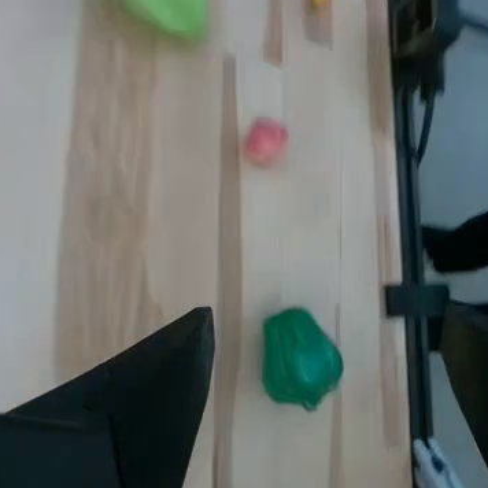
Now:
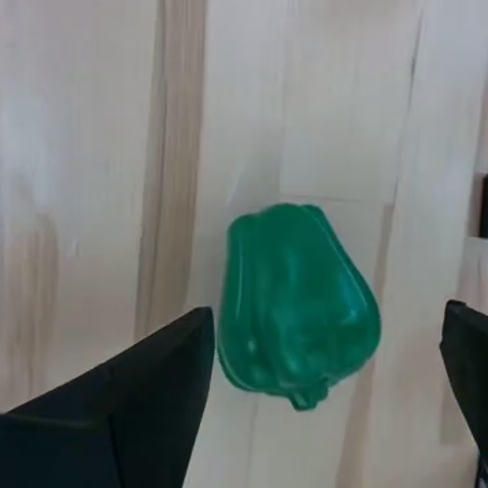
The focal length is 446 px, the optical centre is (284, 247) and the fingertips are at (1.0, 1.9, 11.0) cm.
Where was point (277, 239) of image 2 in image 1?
[291, 324]
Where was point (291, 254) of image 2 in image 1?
[297, 330]
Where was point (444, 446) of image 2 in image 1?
[388, 445]
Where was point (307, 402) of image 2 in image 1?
[312, 405]
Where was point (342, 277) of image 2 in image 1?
[322, 339]
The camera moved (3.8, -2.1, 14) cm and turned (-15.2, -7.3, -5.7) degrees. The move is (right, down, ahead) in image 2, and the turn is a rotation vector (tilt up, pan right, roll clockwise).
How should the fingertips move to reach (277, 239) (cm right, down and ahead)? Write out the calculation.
In image 1: (291, 324)
Lens distortion: small
Corrected for the turn = (291, 324) rotated by (15.2, 7.3, 5.7) degrees = (346, 208)
Parallax in x = 346 - 277 = 69 px
Pixels from centre = 346 - 284 = 62 px
Depth = (focal length × move right - pixels from centre × move ahead) / parallax = (446 × 3.8 - 62 × 14) / 69 = (1694.8 - 868) / 69 = 826.8 / 69 = 12.0 cm
Right of the camera = (x - centre x) × depth / focal length = (277 - 284) × 12.0 / 446 = -0.2 cm
Down from the camera = (y - centre y) × depth / focal length = (239 - 247) × 12.0 / 446 = -0.2 cm
From the fingertips = (right, down, depth) - fingertips = (-0.2, -0.2, 12.0) - (1.0, 1.9, 11.0) = (-1.2, -2.1, 1.0) cm
Between the fingers? no
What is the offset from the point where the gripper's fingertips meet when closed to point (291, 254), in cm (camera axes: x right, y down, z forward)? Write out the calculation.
In image 1: (297, 330)
Lens distortion: small
Corrected for the turn = (297, 330) rotated by (15.2, 7.3, 5.7) degrees = (352, 215)
Parallax in x = 352 - 291 = 61 px
Pixels from centre = 352 - 284 = 68 px
Depth = (focal length × move right - pixels from centre × move ahead) / parallax = (446 × 3.8 - 68 × 14) / 61 = (1694.8 - 952) / 61 = 742.8 / 61 = 12.2 cm
Right of the camera = (x - centre x) × depth / focal length = (291 - 284) × 12.2 / 446 = 0.2 cm
Down from the camera = (y - centre y) × depth / focal length = (254 - 247) × 12.2 / 446 = 0.2 cm
From the fingertips = (right, down, depth) - fingertips = (0.2, 0.2, 12.2) - (1.0, 1.9, 11.0) = (-0.8, -1.7, 1.2) cm
Between the fingers? no
